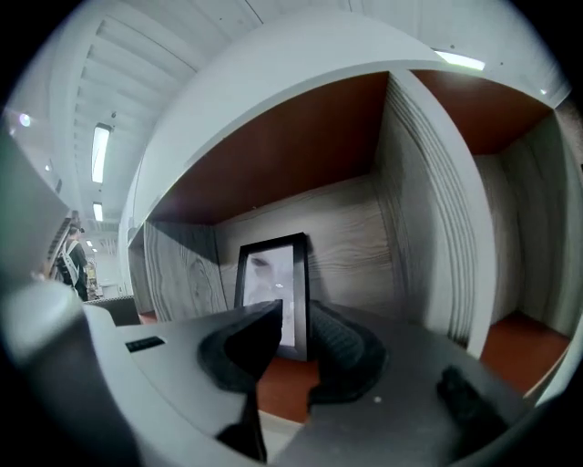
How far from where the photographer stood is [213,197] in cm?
14.9

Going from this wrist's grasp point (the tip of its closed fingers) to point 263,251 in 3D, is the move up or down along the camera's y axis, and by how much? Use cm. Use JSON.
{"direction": "up", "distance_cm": 2.7}

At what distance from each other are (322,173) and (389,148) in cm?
7.6

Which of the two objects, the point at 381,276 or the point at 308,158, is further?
the point at 381,276

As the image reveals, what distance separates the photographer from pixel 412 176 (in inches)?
2.57

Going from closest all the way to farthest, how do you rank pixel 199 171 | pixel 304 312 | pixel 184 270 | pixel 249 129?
1. pixel 249 129
2. pixel 199 171
3. pixel 304 312
4. pixel 184 270

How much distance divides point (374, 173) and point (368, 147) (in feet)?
0.159

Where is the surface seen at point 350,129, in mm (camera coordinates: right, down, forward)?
(40, -76, 81)

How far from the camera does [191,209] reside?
0.162m

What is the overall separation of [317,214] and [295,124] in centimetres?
12.2

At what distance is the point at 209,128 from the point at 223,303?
1.521 feet

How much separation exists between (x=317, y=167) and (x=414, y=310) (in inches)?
6.47

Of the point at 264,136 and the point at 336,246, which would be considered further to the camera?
the point at 336,246

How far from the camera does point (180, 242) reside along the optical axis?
0.636ft

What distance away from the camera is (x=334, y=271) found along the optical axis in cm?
17.2

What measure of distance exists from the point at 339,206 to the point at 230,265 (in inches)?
8.50

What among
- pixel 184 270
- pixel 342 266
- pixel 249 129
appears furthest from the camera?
pixel 184 270

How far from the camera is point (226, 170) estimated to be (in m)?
0.106

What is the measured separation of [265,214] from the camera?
0.215 meters

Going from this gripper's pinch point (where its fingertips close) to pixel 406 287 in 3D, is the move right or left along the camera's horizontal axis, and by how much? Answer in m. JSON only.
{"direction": "right", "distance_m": 0.115}

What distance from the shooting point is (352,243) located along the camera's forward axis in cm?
16.5

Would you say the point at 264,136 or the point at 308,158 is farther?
the point at 308,158

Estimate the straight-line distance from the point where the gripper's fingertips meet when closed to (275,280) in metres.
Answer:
0.069

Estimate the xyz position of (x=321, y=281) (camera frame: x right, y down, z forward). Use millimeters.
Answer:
(36, 65, 179)

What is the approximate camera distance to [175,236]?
18.6 centimetres

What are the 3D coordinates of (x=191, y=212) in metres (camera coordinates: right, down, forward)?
(-0.152, -0.030, 0.175)

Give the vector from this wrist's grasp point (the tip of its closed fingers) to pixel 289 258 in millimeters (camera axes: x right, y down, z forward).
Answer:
(0, -20, 69)
